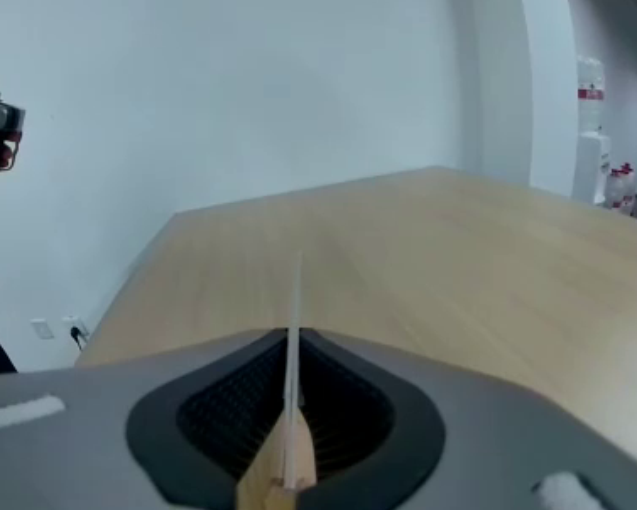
Prompt: The point at (402, 217) and the point at (433, 119): which of them is farther from the lens?
Response: The point at (433, 119).

Prompt: From where this photo was taken, how far away is the point at (438, 41)?
Response: 745 millimetres.

Prompt: how far is it the point at (328, 225) to the point at (163, 70)
Response: 672 millimetres.

Prompt: distance camera the point at (328, 225)
Response: 543 millimetres.

